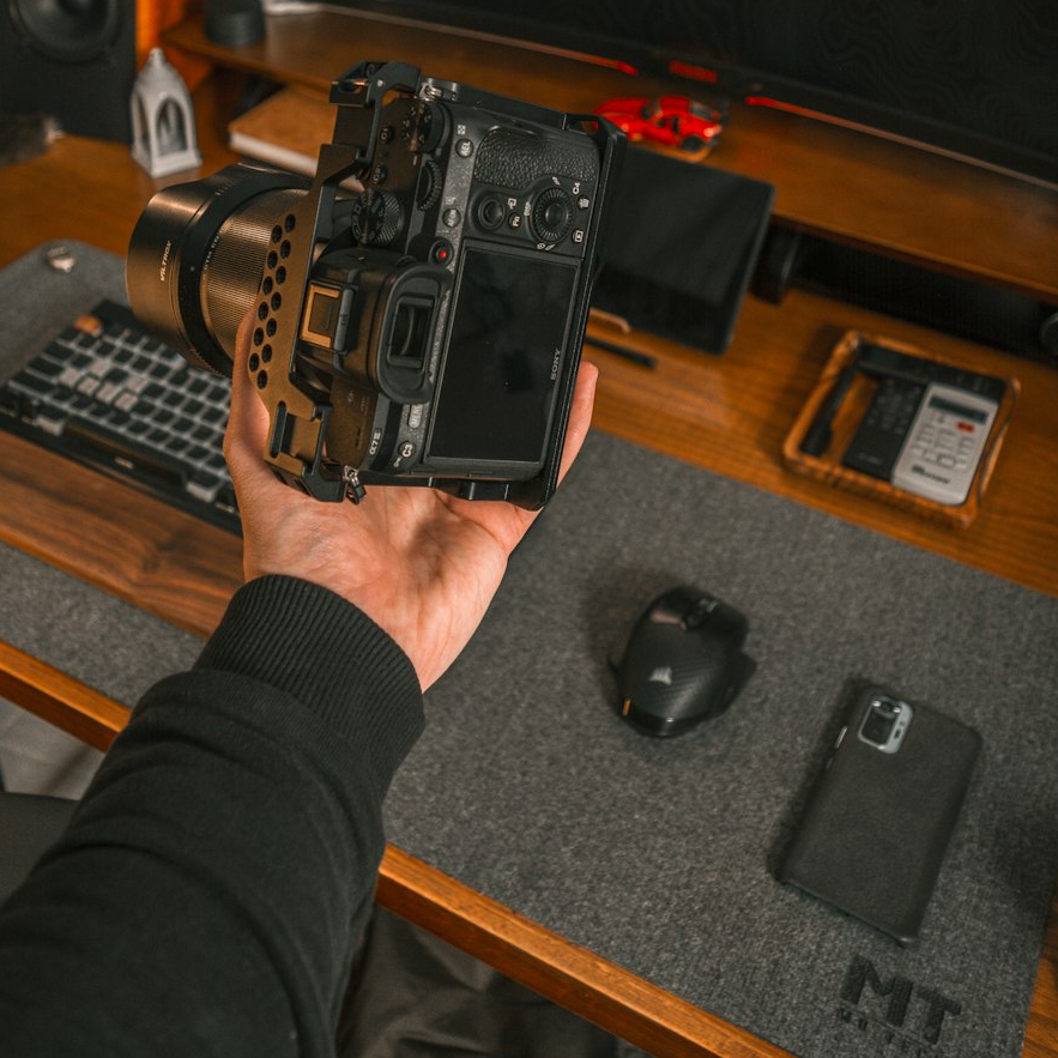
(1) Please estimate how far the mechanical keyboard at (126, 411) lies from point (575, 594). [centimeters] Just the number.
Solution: 33.8
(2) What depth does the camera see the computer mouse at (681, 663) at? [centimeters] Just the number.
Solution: 100.2
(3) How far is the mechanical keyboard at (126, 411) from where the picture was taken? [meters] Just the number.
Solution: 1.192
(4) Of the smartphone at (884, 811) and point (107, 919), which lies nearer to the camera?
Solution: point (107, 919)
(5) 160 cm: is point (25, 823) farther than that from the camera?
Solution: no
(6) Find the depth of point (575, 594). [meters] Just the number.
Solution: 1.088
